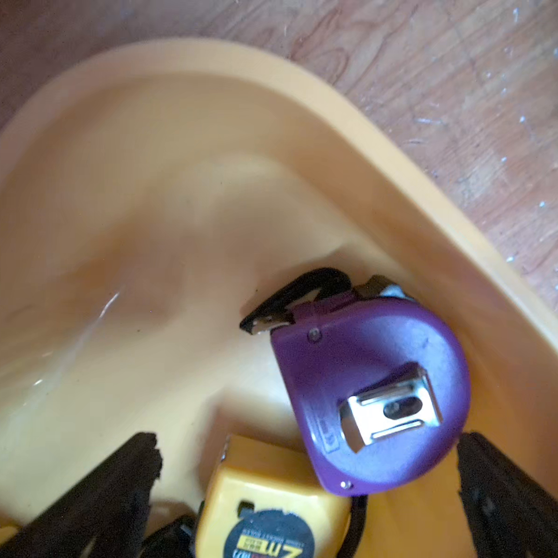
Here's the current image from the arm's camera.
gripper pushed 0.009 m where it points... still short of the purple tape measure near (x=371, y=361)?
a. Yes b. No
a
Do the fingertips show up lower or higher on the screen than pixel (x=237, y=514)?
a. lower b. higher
b
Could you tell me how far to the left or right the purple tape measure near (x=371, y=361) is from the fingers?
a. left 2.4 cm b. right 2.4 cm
b
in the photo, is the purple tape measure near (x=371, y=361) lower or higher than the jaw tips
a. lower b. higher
b
